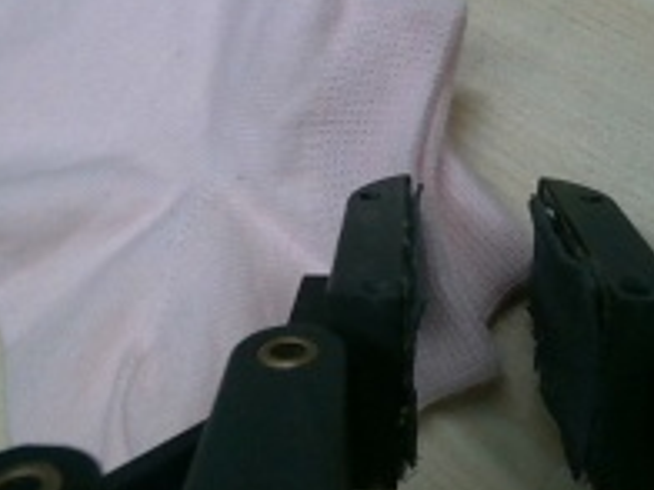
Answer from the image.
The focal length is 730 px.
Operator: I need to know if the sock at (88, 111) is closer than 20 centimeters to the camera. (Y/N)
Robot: Y
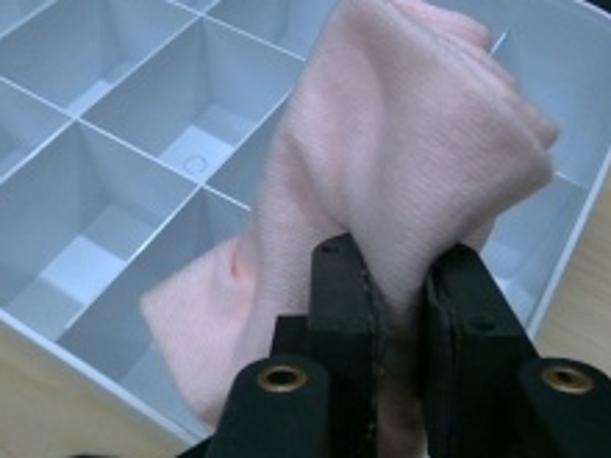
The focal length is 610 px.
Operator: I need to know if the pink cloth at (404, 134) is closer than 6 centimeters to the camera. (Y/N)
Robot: N
